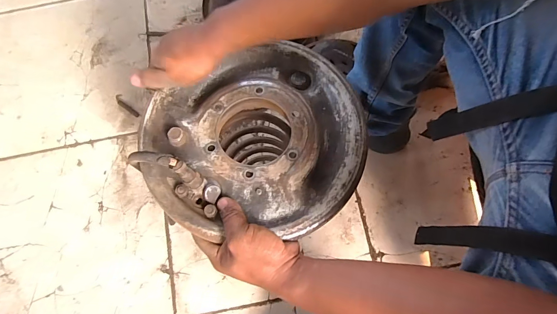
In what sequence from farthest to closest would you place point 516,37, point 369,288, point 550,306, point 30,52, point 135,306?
point 30,52
point 135,306
point 516,37
point 369,288
point 550,306

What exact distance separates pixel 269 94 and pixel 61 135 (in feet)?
1.894

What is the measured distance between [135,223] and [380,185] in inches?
20.80

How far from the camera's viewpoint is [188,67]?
0.381 metres

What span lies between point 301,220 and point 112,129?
0.568m

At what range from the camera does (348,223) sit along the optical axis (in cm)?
67.1

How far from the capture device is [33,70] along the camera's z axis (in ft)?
2.566

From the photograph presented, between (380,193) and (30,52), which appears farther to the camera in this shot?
(30,52)

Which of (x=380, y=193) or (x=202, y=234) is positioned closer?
(x=202, y=234)

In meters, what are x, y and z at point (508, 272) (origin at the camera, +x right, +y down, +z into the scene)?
(0.219, 0.110, 0.307)

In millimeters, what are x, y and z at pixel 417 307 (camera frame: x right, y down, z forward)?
(116, 125, 267)

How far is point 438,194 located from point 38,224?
2.810ft

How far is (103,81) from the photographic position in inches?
30.09

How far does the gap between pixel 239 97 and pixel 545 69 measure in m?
0.332

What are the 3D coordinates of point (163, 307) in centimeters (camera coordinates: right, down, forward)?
(-22.9, 29.9, 64.0)

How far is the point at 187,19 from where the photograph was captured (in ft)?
2.637

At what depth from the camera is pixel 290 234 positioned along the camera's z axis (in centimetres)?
35.1

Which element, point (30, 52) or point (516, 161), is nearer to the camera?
point (516, 161)

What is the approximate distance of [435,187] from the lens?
689 mm

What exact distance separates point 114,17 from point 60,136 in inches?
12.77

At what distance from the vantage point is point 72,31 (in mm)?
797

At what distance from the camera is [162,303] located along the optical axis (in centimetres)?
64.2

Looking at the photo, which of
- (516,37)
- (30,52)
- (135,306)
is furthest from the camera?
(30,52)
